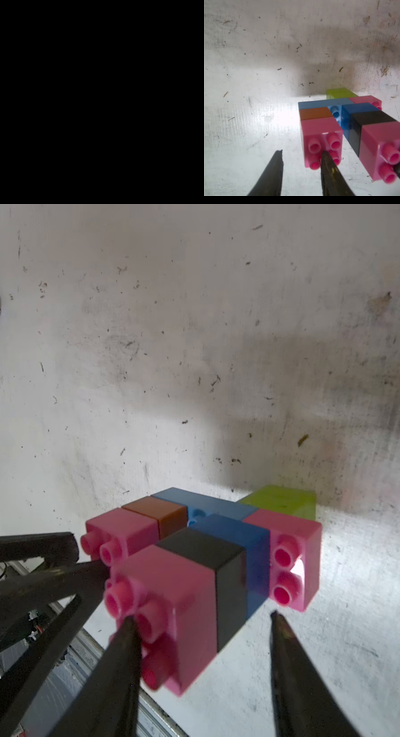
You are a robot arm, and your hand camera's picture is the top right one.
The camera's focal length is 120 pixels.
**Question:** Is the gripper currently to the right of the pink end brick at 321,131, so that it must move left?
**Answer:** No.

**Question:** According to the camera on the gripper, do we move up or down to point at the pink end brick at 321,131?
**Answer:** Up.

